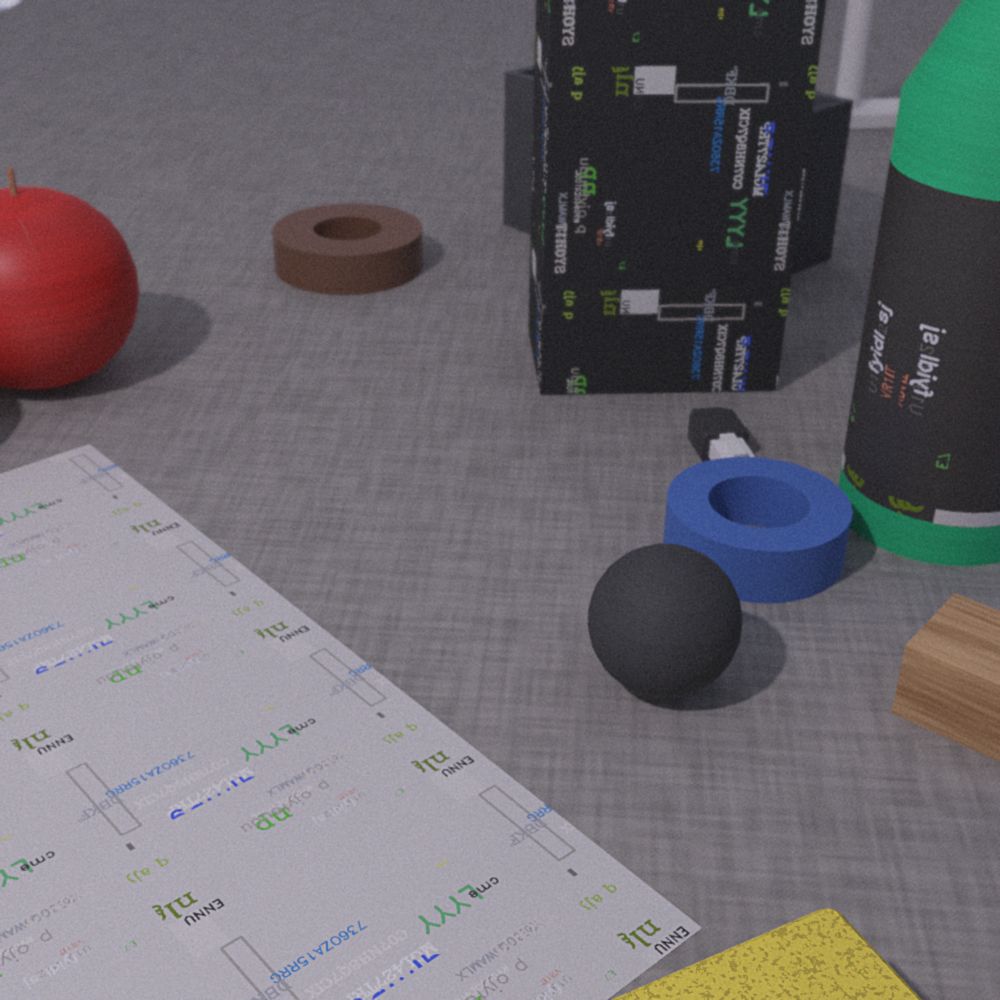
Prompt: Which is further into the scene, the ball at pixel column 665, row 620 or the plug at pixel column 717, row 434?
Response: plug

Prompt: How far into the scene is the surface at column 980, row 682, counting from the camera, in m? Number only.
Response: 0.357

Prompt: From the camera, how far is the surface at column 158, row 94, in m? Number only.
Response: 0.912

